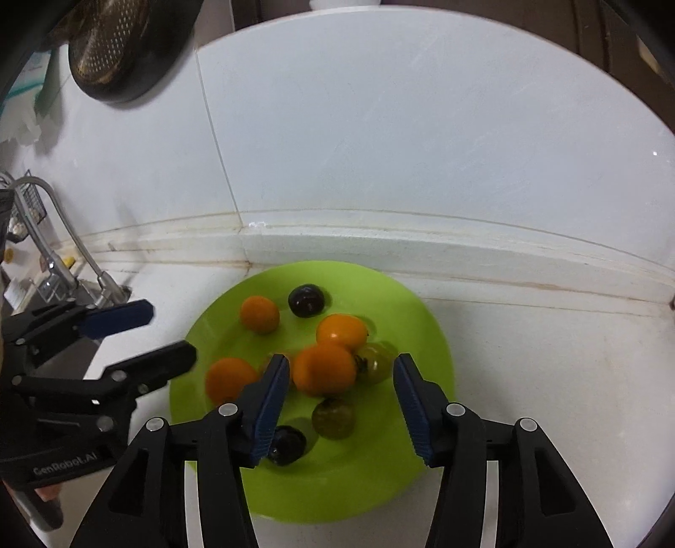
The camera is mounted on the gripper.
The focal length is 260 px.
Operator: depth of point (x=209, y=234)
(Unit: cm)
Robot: About 26.8 centimeters.
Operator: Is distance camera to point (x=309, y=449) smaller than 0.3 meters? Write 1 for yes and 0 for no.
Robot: 1
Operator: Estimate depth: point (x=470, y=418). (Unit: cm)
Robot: About 6.9 centimeters.
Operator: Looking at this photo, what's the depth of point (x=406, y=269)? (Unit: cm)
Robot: About 25.0 centimeters.
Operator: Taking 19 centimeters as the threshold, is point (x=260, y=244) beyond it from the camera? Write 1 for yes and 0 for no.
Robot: 1
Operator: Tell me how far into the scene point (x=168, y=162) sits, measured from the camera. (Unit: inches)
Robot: About 8.4 inches.
